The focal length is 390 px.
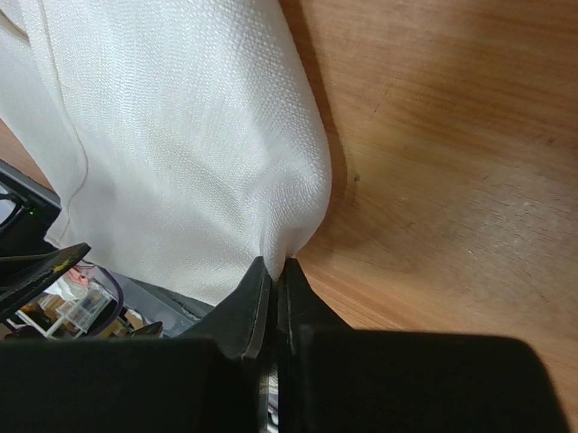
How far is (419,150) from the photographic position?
9.0cm

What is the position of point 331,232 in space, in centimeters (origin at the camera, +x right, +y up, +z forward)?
(1.5, -0.6, 14.0)

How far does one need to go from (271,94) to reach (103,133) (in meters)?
0.105

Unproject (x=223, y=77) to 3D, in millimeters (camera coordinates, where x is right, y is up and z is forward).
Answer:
(-17, 36, 99)

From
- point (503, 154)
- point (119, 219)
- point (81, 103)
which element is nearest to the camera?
point (503, 154)

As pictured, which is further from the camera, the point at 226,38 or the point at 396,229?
the point at 396,229

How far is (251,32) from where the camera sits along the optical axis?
8.4 cm

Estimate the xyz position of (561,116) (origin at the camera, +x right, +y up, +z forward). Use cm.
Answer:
(4.7, 1.7, 6.8)

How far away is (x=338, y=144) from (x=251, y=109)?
0.024 meters

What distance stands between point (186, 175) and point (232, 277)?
0.165ft

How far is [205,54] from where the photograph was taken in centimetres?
9.7

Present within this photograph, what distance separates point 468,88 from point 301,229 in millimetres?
65

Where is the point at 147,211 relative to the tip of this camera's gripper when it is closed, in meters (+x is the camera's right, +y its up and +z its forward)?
(-0.063, 0.019, 0.040)

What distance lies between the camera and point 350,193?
0.117 metres

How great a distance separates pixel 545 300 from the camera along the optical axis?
105 millimetres

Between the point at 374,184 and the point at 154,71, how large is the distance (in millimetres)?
73

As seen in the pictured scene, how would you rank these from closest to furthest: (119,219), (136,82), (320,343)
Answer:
(320,343), (136,82), (119,219)

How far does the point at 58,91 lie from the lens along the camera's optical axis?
15.9 cm

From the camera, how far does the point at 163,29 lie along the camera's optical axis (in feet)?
0.330

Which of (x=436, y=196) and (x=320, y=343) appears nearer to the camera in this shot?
(x=320, y=343)

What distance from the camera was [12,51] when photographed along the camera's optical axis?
16.1 centimetres

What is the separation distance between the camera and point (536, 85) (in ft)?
0.216

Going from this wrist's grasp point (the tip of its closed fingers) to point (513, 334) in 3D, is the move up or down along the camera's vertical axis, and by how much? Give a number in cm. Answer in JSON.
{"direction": "down", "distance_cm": 2.1}

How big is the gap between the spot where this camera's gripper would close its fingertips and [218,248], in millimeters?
30

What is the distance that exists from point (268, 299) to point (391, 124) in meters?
0.051

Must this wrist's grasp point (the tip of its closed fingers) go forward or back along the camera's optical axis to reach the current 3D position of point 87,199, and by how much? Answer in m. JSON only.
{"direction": "forward", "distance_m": 0.071}

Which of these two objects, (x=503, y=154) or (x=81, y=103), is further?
(x=81, y=103)
